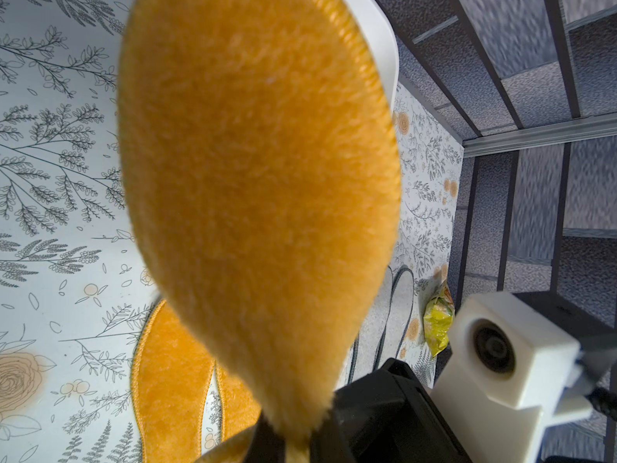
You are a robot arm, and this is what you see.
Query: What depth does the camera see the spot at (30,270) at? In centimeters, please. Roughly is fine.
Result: ~19 centimeters
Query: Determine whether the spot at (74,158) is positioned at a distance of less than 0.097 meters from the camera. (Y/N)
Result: N
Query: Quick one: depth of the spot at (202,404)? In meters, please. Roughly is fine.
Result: ~0.28 meters
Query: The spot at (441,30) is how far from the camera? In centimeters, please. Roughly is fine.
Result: ~44 centimeters
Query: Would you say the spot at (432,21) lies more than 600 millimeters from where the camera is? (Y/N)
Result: N
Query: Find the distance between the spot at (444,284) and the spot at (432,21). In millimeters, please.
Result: ~490 millimeters
